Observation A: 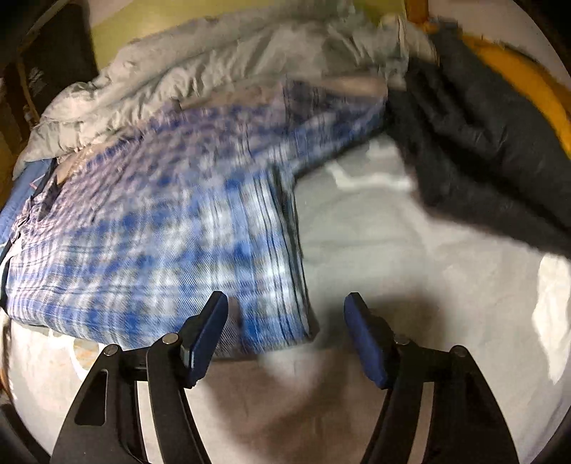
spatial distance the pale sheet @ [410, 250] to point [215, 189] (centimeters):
18.0
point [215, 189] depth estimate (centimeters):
20.2
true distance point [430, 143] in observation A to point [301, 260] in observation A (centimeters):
13.1
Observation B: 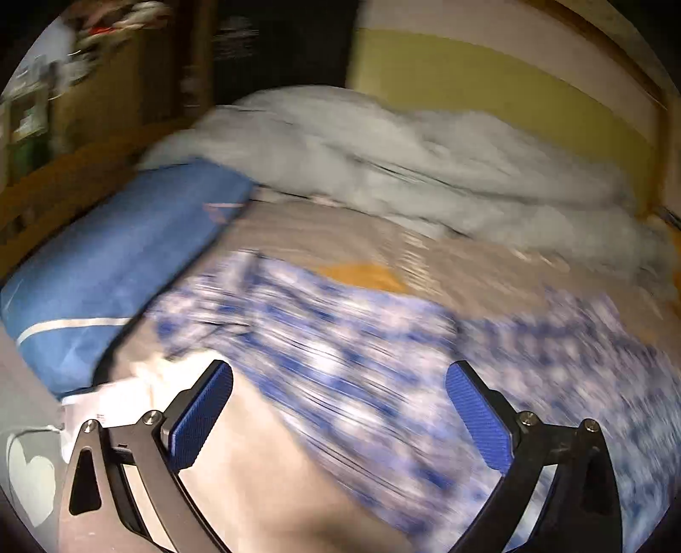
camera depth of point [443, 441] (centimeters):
17.9
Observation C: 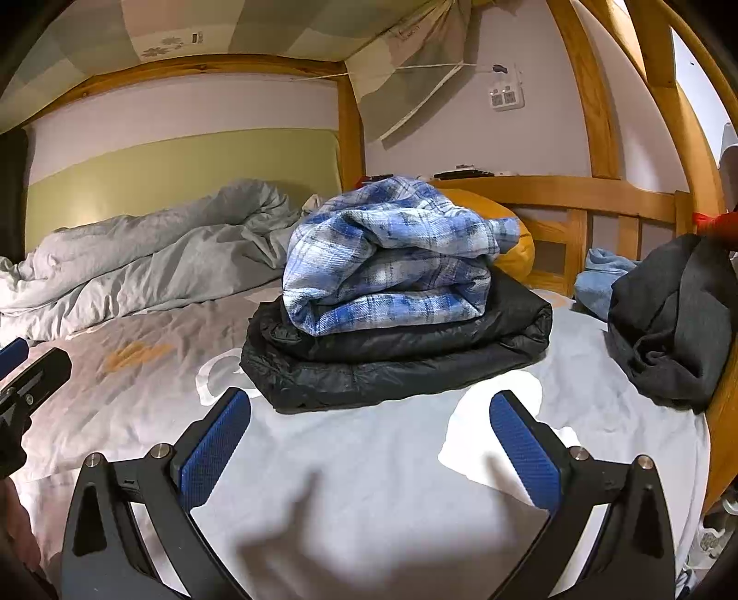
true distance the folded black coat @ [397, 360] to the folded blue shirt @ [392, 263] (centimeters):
8.4
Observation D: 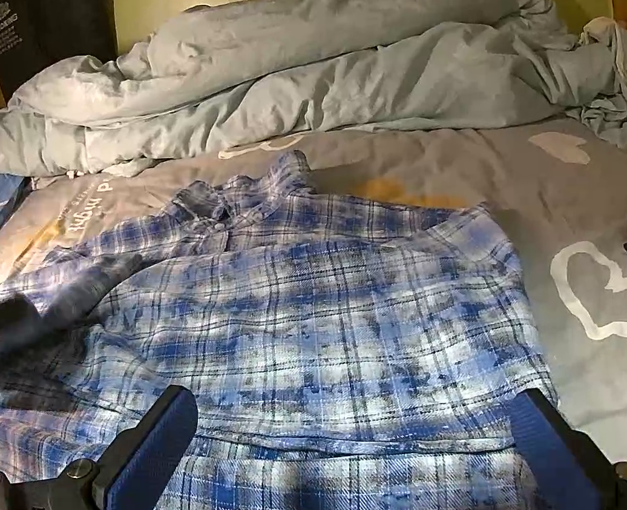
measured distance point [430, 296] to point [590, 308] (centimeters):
12.8
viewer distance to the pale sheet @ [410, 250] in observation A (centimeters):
14.4
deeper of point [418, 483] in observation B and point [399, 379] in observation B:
point [399, 379] in observation B
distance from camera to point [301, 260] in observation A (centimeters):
15.3
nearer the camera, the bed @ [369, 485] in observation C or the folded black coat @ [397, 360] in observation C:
bed
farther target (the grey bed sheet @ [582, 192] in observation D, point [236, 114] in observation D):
point [236, 114] in observation D
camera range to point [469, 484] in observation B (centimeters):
14.4
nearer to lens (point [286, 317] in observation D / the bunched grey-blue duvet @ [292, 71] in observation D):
point [286, 317] in observation D
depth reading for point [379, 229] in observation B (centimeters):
48.9
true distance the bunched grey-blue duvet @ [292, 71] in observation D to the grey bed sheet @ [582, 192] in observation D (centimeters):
48.1
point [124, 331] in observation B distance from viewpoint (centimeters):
23.8
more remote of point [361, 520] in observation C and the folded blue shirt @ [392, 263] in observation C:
folded blue shirt @ [392, 263] in observation C
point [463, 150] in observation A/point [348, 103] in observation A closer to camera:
point [463, 150] in observation A
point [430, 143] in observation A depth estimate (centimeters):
12.3
